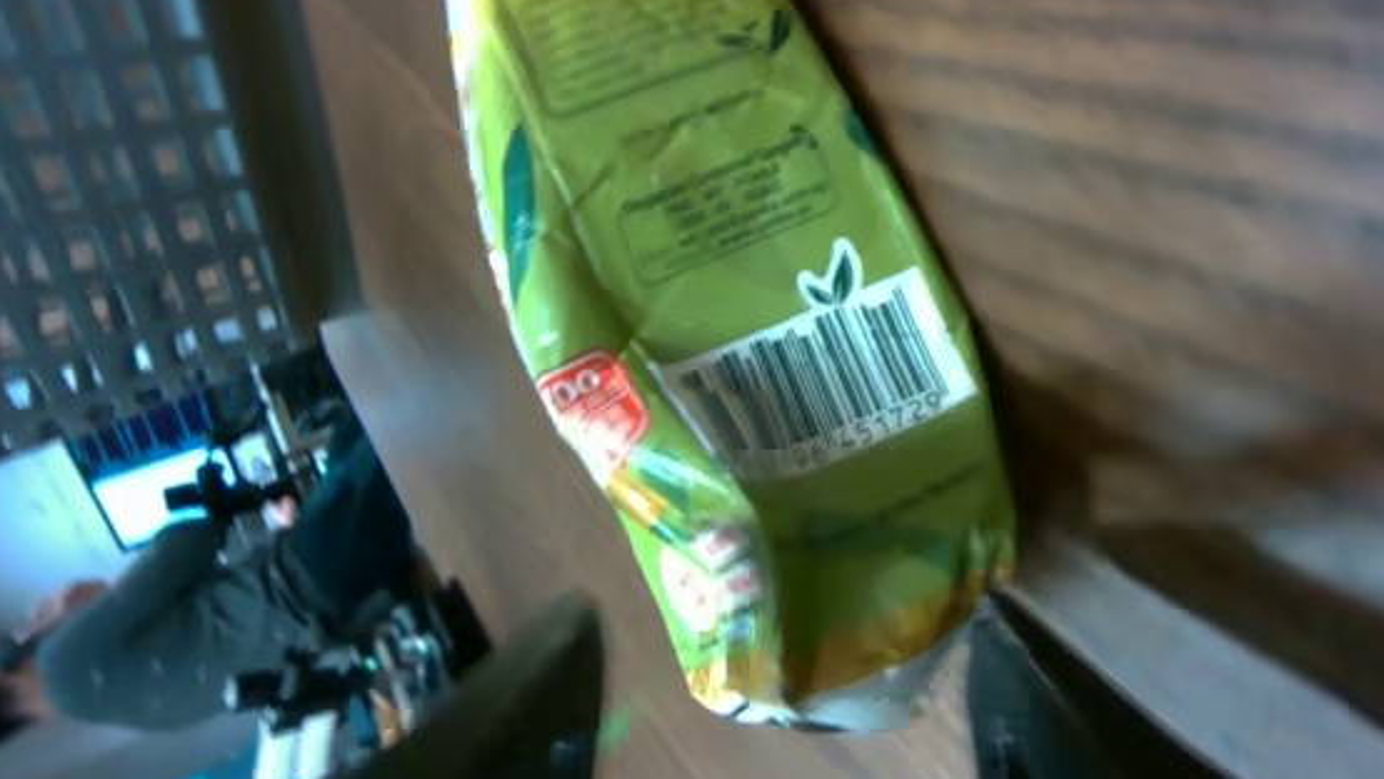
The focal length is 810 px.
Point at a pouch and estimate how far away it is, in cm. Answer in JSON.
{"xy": [715, 288], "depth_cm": 10.1}
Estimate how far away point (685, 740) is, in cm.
24.8
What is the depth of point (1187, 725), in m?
0.098
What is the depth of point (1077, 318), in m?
0.095
